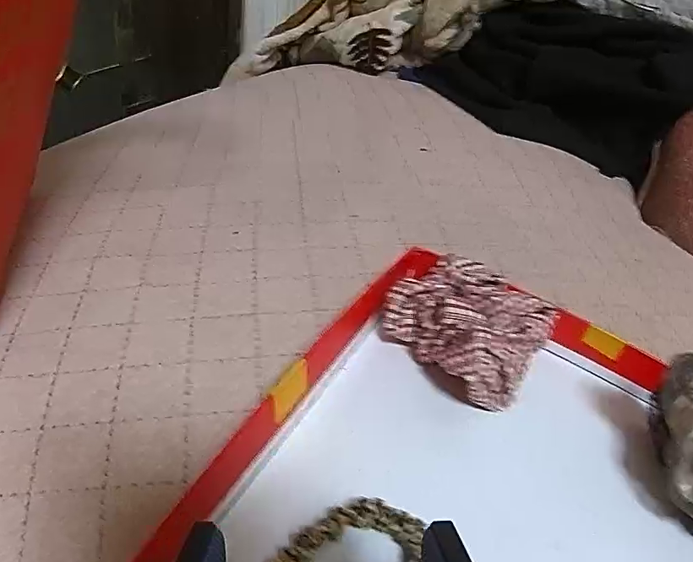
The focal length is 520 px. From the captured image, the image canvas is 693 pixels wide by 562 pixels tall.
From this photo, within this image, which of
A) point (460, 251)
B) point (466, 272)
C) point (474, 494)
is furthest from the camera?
point (460, 251)

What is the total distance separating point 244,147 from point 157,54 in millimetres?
612

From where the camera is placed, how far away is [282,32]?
28.56 inches

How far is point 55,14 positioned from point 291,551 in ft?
1.03

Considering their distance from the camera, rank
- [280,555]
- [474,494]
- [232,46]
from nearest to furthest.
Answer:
[280,555] < [474,494] < [232,46]

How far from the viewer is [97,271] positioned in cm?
29.9

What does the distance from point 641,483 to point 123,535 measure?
0.785 ft

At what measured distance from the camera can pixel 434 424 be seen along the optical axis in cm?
22.7

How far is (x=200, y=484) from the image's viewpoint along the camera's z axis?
159 millimetres

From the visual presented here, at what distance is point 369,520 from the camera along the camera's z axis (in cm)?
17.4

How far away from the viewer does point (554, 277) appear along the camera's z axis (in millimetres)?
373

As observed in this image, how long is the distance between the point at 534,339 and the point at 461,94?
508 millimetres

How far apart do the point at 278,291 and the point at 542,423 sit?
0.539 ft

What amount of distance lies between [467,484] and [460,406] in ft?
0.15

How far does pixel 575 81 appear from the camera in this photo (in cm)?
58.3

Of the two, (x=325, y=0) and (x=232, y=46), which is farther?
(x=232, y=46)

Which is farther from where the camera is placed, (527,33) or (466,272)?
(527,33)

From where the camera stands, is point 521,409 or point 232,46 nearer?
point 521,409

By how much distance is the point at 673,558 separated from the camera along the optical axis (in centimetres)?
18.1

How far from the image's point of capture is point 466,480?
8.01 inches

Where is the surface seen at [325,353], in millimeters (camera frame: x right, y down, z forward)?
(-9, 32, 231)

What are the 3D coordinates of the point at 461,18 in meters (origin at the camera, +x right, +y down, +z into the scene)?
(0.163, -0.390, 0.675)

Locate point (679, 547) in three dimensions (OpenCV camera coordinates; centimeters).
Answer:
(16.2, 11.5, 18.6)
